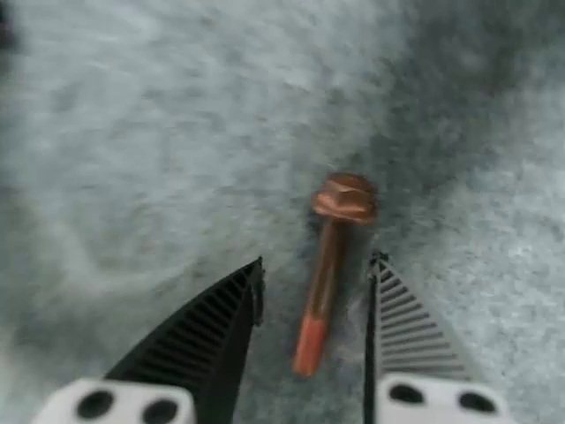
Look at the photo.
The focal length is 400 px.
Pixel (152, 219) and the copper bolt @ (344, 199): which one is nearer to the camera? The copper bolt @ (344, 199), I think.
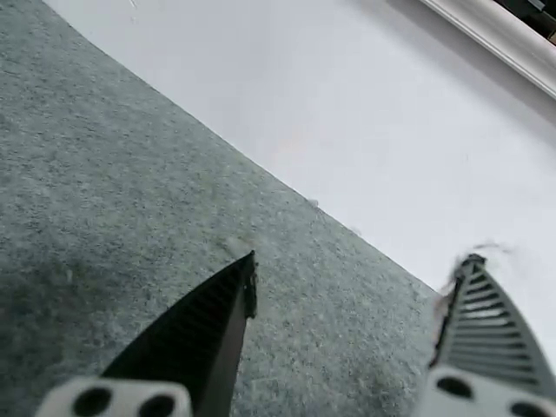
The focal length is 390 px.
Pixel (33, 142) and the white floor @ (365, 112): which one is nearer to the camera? Pixel (33, 142), I think.
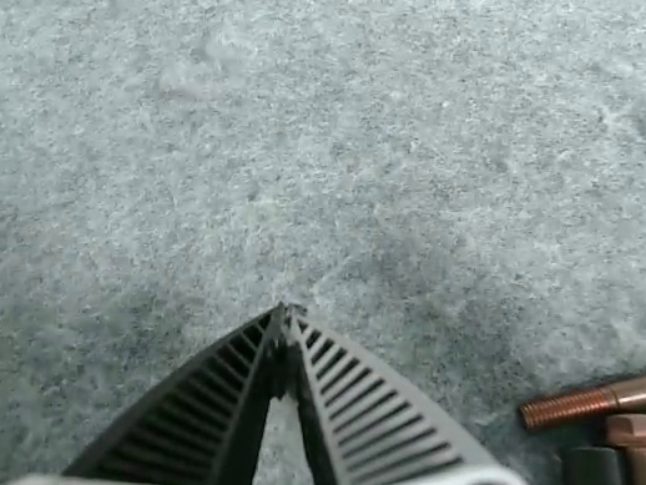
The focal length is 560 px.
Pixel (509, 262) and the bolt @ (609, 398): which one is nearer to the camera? The bolt @ (609, 398), I think.
